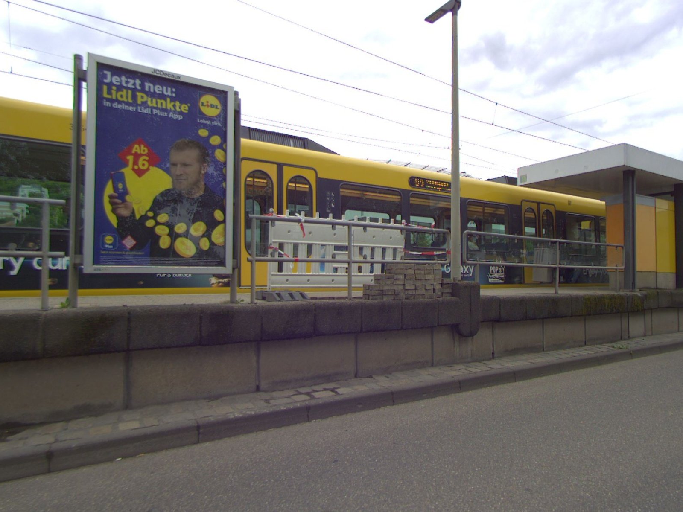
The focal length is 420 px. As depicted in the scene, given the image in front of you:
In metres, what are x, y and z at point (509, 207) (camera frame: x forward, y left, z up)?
(10.45, -4.12, 1.15)

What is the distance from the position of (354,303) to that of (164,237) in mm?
2150

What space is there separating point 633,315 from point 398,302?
609 cm

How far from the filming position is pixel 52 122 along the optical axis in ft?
18.2

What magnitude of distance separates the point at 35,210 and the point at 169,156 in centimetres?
118

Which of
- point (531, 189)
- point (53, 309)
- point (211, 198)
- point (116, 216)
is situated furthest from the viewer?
point (531, 189)

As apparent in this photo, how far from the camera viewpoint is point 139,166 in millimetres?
3859

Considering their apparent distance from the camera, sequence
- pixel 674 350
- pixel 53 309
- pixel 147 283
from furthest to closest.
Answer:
1. pixel 674 350
2. pixel 147 283
3. pixel 53 309

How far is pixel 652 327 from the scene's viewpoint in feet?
28.9

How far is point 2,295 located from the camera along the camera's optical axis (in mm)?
4123

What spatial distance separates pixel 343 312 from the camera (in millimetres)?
4694

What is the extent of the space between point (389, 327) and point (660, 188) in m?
9.56

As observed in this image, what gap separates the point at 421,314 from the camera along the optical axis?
532cm

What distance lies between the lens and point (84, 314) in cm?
341

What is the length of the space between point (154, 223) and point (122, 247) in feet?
1.15

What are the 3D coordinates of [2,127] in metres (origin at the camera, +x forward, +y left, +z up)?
(5.20, 4.25, 1.55)

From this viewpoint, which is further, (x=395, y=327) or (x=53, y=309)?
(x=395, y=327)

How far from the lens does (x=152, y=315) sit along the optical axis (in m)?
3.63

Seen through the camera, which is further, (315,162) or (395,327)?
(315,162)

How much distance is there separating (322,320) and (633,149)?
7.56 metres

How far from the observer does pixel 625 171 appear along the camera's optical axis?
8.55 meters

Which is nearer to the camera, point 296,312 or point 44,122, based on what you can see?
point 296,312

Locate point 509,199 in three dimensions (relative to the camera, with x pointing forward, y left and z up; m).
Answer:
(10.46, -4.15, 1.33)
